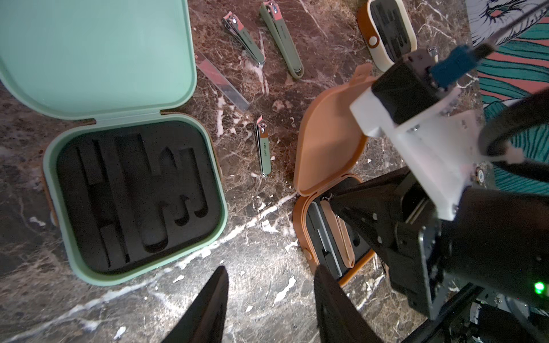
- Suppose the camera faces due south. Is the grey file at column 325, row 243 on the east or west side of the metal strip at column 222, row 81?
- west
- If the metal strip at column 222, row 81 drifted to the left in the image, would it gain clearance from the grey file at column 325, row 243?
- yes
